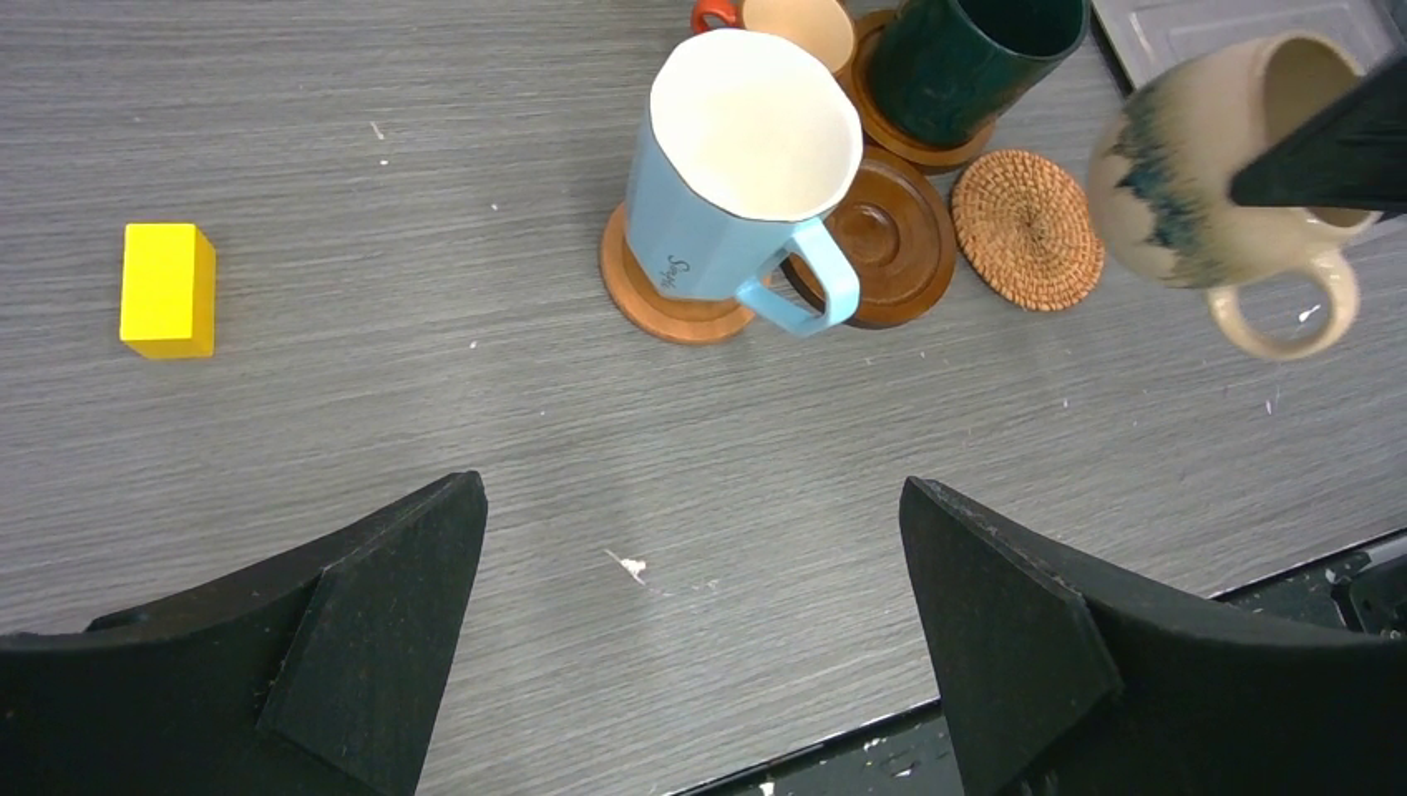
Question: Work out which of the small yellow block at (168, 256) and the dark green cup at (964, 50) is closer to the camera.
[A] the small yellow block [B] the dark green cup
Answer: A

